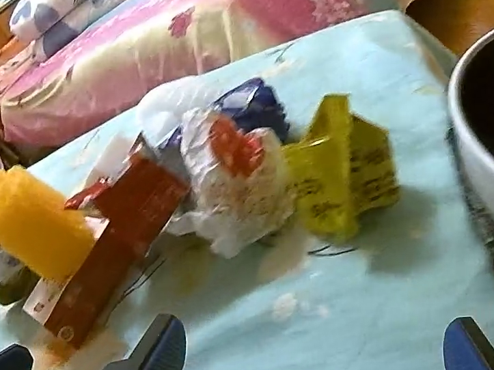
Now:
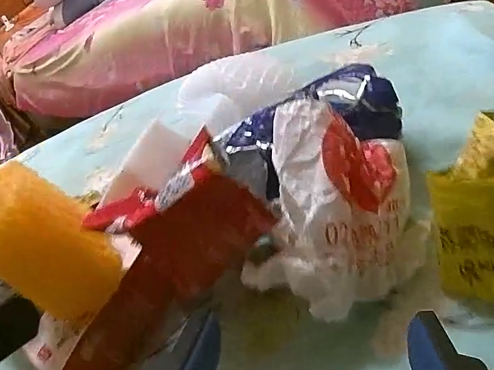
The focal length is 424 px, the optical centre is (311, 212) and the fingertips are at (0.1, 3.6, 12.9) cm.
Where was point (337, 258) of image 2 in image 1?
[221, 206]
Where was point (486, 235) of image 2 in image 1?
[318, 184]
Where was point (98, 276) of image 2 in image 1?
[77, 244]
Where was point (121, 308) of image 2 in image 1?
[94, 268]
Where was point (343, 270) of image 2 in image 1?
[226, 215]
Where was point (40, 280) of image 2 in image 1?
[37, 250]
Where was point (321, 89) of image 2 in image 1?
[226, 98]
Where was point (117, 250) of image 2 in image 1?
[90, 226]
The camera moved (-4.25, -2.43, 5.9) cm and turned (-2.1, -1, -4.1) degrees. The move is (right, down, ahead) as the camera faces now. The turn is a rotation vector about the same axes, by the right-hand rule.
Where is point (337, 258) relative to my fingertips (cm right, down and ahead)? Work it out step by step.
Match in image 1: (221, 206)
Lens distortion: small
With the camera's turn undone = (221, 206) rotated by (2.1, 1, 4.1) degrees = (230, 184)
Disparity in x = 230 - 337 = -107 px
Pixels from centre = 230 - 311 = -81 px
Depth = (focal length · move right - pixels from centre · move ahead) / disparity = (424 · (-4.25) - (-81) · 5.9) / (-107) = (-1802 - (-477.9)) / (-107) = -1324.1 / (-107) = 12.4 cm
Right of the camera = (x - centre x) · depth / focal length = (337 - 311) · 12.4 / 424 = 0.8 cm
Down from the camera = (y - centre y) · depth / focal length = (258 - 212) · 12.4 / 424 = 1.3 cm
From the fingertips = (right, down, depth) - fingertips = (0.8, 1.3, 12.4) - (0.1, 3.6, 12.9) = (0.7, -2.3, -0.5) cm
If I closed now, would that point be between the fingertips? no
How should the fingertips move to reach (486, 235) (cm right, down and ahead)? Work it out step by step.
Match in image 1: (318, 184)
Lens distortion: large, but it mostly cancels out here
With the camera's turn undone = (318, 184) rotated by (2.1, 1, 4.1) degrees = (328, 169)
Disparity in x = 328 - 486 = -158 px
Pixels from centre = 328 - 311 = 17 px
Depth = (focal length · move right - pixels from centre · move ahead) / disparity = (424 · (-4.25) - 17 · 5.9) / (-158) = (-1802 - 100.3) / (-158) = -1902.3 / (-158) = 12.0 cm
Right of the camera ≈ 5.3 cm
Down from the camera ≈ 0.7 cm
From the fingertips = (right, down, depth) - fingertips = (5.3, 0.7, 12.0) - (0.1, 3.6, 12.9) = (5.2, -2.9, -0.9) cm
If I closed now, would that point be between the fingertips? no
